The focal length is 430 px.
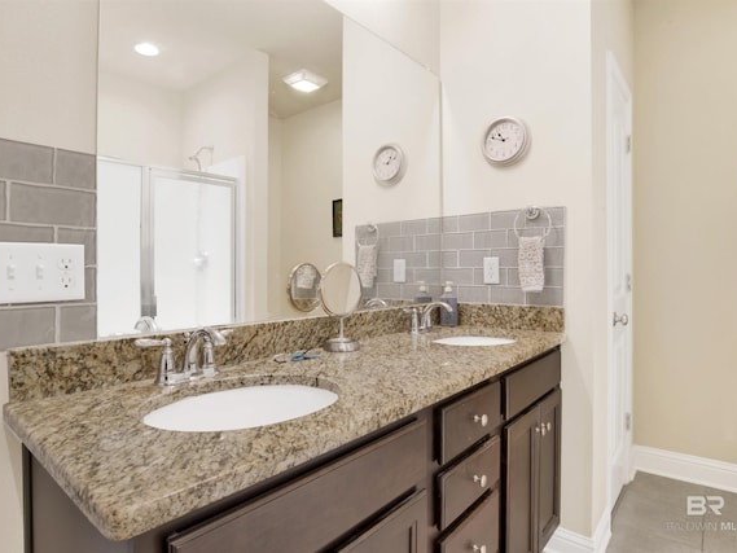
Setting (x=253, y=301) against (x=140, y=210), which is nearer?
(x=140, y=210)

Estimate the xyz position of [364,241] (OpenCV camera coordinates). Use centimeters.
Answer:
(-2, -14, 175)

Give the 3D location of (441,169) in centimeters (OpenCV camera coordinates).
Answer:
(35, -52, 212)

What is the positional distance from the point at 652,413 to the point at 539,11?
2213 millimetres

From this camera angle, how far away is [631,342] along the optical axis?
8.18ft

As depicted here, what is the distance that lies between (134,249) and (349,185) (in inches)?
34.2

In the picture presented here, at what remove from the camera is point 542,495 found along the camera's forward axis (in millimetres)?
1579

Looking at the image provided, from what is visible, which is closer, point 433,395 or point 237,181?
point 433,395

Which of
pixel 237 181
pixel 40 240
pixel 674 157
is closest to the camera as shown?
pixel 40 240

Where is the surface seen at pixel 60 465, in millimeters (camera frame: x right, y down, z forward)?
(-407, 250, 563)

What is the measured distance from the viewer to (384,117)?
185 centimetres

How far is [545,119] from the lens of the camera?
1.80 m

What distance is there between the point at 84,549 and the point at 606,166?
2108mm

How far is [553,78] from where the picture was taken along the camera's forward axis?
70.1 inches

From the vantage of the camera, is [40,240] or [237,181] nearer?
[40,240]

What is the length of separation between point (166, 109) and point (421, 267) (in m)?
1.28

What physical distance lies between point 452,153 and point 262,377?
1.49 meters

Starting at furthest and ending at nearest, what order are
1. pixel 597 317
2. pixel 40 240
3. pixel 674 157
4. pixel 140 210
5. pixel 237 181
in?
pixel 674 157, pixel 597 317, pixel 237 181, pixel 140 210, pixel 40 240

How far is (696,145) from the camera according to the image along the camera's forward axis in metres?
2.37

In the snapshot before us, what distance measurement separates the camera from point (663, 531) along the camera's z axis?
196 cm

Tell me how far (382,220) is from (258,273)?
69 cm

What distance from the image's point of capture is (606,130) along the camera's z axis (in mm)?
1892

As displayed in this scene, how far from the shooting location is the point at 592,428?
1707 mm
